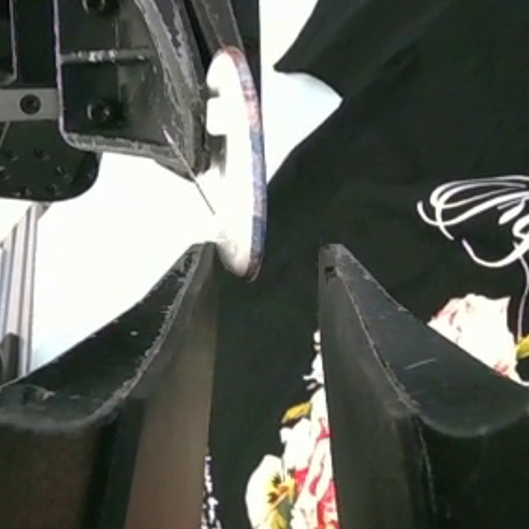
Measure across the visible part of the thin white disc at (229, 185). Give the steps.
Real size: about 4.3 cm
Opposite edges: (227, 268), (235, 49)
Size in the image = sqrt((235 - 227)^2 + (268 - 49)^2) = 219 px
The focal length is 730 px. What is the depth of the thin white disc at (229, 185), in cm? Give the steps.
Distance from the camera = focal length * real size / size in the image = 730 * 4.3 / 219 = 14.3 cm
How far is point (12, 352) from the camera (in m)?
0.660
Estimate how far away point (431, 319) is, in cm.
33.0
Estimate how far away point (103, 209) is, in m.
0.694
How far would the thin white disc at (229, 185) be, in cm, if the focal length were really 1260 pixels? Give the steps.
Distance from the camera = focal length * real size / size in the image = 1260 * 4.3 / 219 = 24.7 cm
